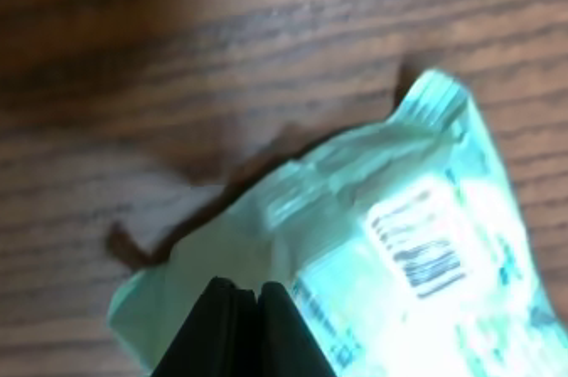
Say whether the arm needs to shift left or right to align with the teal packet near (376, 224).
right

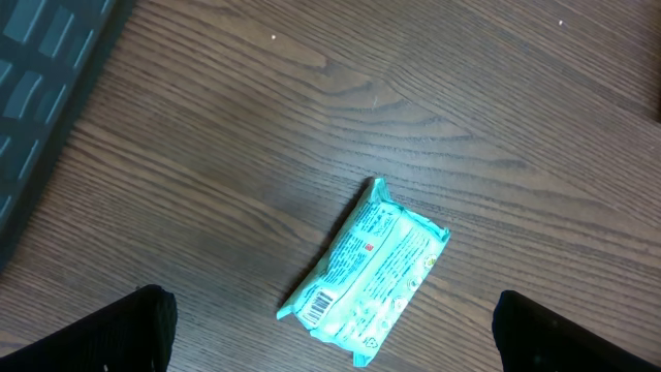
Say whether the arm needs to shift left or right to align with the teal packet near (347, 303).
right

